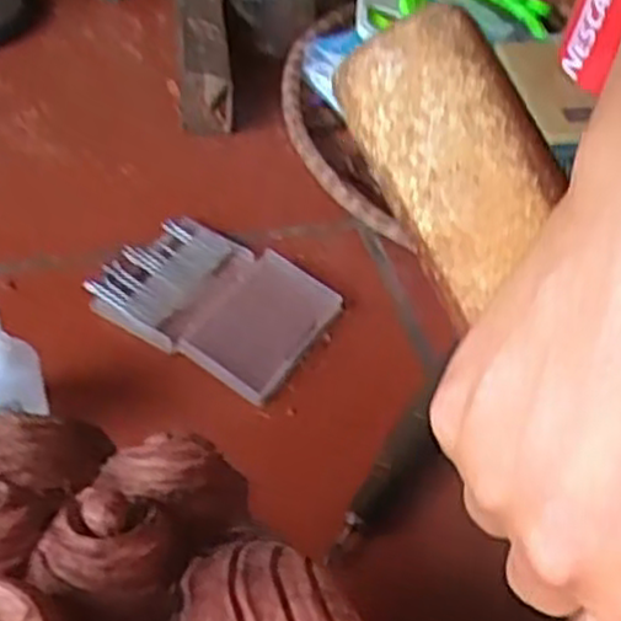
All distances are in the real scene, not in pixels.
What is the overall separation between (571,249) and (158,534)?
14.0 cm

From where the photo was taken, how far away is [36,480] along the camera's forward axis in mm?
282

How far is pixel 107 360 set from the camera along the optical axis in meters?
0.539

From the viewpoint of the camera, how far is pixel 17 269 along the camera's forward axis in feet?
1.856

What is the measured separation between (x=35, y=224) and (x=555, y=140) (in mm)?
348

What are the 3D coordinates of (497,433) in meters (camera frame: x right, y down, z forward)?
(0.039, 0.026, 0.192)

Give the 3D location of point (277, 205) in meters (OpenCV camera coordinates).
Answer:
(-0.023, -0.072, 0.627)

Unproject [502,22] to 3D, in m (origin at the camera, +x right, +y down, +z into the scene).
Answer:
(0.150, -0.226, 0.725)

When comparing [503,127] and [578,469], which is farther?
[503,127]

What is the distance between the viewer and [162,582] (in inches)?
9.69

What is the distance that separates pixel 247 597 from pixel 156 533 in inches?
1.32

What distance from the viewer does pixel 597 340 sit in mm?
176

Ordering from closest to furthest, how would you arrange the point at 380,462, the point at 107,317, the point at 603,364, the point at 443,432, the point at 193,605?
the point at 603,364 → the point at 443,432 → the point at 193,605 → the point at 380,462 → the point at 107,317

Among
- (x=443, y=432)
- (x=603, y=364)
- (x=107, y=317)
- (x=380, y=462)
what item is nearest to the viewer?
(x=603, y=364)

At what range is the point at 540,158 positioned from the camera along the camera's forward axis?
216mm

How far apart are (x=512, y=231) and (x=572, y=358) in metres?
0.047

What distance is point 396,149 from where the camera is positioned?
0.226 metres

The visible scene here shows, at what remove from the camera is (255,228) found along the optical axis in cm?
62.2

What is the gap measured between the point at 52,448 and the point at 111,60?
0.485 m

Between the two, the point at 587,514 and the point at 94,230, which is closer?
the point at 587,514

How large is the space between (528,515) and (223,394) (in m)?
0.354

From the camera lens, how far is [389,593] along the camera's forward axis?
461 mm

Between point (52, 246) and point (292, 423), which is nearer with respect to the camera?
point (292, 423)
